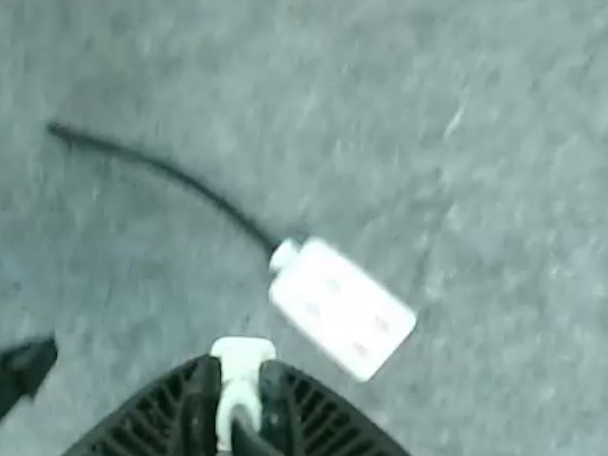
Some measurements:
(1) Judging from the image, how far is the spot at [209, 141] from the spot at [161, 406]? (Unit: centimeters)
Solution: Around 16.7 cm.
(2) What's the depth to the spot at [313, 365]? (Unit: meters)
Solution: Around 0.248 m.
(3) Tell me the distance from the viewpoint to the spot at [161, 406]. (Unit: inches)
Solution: Around 4.4 in.
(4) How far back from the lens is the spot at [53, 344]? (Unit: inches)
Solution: Around 7.0 in.
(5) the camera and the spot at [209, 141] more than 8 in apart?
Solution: Yes.
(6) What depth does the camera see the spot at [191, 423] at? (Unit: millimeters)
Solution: Around 109 mm.
